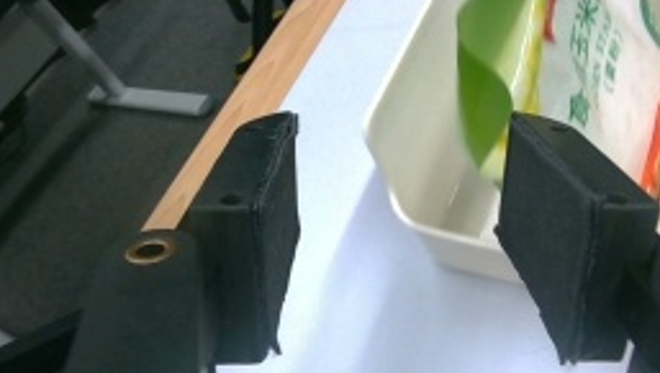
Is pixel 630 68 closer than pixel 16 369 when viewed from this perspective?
No

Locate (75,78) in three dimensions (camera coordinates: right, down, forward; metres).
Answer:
(-0.937, -0.399, 2.108)

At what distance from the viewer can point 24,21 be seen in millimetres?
1586

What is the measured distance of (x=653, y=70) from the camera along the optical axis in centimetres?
21.7

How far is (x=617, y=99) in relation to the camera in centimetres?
19.9

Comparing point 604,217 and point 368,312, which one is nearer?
point 604,217

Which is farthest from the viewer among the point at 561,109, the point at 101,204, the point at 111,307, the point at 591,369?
the point at 101,204

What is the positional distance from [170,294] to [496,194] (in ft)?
0.853

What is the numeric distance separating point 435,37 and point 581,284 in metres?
0.215

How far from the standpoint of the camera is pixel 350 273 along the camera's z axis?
315 millimetres

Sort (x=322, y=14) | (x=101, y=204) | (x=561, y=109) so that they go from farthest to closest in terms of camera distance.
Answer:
1. (x=101, y=204)
2. (x=322, y=14)
3. (x=561, y=109)

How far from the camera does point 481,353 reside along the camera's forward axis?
0.853 ft

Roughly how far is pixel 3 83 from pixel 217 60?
23.32 inches

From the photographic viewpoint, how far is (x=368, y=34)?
1.445ft

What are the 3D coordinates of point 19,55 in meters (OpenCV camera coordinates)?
(-0.863, -0.365, 1.594)

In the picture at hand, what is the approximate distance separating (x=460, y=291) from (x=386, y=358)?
5.1 centimetres

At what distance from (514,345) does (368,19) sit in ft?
0.958

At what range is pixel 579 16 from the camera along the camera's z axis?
17.7 cm

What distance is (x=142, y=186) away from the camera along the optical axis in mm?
1569

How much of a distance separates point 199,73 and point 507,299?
5.396 ft

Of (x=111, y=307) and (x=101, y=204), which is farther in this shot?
(x=101, y=204)

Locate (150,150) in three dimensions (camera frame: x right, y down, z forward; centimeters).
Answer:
(-52.3, -10.5, 166.0)

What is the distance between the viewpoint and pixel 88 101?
192.8cm
